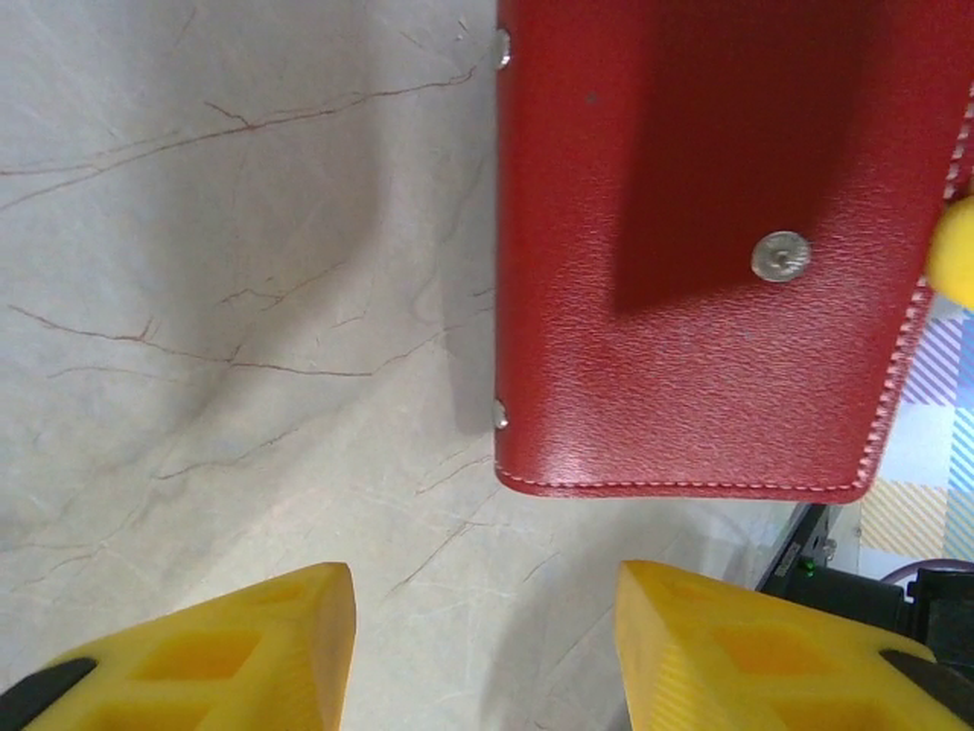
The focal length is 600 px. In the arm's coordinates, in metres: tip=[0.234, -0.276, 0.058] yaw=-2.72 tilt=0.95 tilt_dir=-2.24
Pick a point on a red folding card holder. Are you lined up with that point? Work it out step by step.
Red folding card holder: at (681, 357)
Going straight down, the gripper lands at: (322, 536)
Gap right in the picture ≈ 0.043 m
Gap up in the picture ≈ 0.035 m
Picture right, in the arm's axes = (cos(yaw), sin(yaw)) = (cos(-2.72), sin(-2.72)) = (-0.912, -0.409)
Picture up, in the arm's axes = (-sin(yaw), cos(yaw)) = (0.409, -0.912)
Move = gap right * picture right + gap up * picture up = 0.043 * (-0.912, -0.409) + 0.035 * (0.409, -0.912) = (-0.025, -0.050) m
New position = tip + move = (0.234, -0.276) + (-0.025, -0.050) = (0.209, -0.326) m
Length of the move = sqrt((-0.025)^2 + (-0.050)^2) = 0.056 m
Lined up (within 0.02 m)? 0.056 >= 0.02, so no
